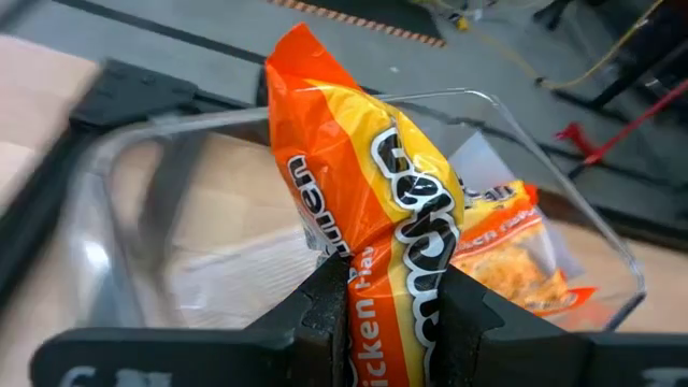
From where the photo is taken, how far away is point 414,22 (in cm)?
241.7

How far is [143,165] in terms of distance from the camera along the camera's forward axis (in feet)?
0.721

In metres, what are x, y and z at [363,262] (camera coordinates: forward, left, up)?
(0.082, -0.004, -0.015)

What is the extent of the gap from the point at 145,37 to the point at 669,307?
1808 mm

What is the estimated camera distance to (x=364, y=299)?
76mm

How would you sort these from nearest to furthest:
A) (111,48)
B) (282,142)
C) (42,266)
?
(282,142) → (42,266) → (111,48)

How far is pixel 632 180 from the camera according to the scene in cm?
227.9

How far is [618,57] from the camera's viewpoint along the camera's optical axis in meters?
3.196

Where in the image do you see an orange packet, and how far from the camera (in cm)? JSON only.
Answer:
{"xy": [371, 215], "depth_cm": 8.3}

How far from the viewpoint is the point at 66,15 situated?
4.515 ft

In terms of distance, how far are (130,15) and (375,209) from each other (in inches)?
74.09

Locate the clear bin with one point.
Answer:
(559, 204)

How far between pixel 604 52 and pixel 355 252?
409.6 cm

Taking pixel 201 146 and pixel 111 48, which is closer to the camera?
pixel 201 146

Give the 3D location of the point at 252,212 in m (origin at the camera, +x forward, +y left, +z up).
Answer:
(0.241, 0.066, -0.011)

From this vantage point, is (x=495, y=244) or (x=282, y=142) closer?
(x=282, y=142)

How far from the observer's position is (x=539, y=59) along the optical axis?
2.829m

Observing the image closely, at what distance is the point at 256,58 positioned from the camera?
5.356ft

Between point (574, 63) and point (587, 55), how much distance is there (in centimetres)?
26.4
